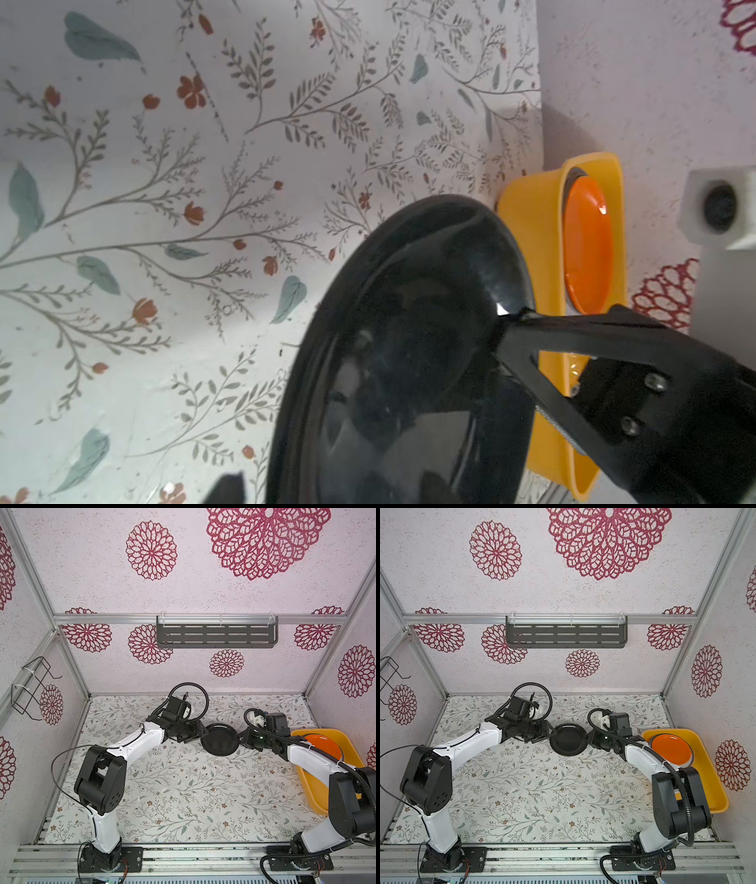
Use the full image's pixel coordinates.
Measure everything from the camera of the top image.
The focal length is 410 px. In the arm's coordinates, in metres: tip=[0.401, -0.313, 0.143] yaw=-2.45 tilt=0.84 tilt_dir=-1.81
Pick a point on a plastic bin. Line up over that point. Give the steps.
Plastic bin: pixel (532, 199)
Where the gripper would land: (131, 376)
Error right in the picture: about 0.370 m
Error up in the picture: about 0.112 m
Picture right, in the arm's axes = (cos(yaw), sin(yaw)) = (cos(-2.45), sin(-2.45)) = (-0.770, -0.638)
Picture up, in the arm's axes = (-sin(yaw), cos(yaw)) = (0.638, -0.770)
Move = error right * picture right + error up * picture up = 0.370 * (-0.770, -0.638) + 0.112 * (0.638, -0.770) = (-0.213, -0.322) m
Goal = tip + move = (0.401, -0.313) + (-0.213, -0.322) = (0.188, -0.635) m
Length of the move = sqrt((-0.213)^2 + (-0.322)^2) = 0.386 m
Lined up before moving (within 0.02 m)? 0.386 >= 0.02, so no
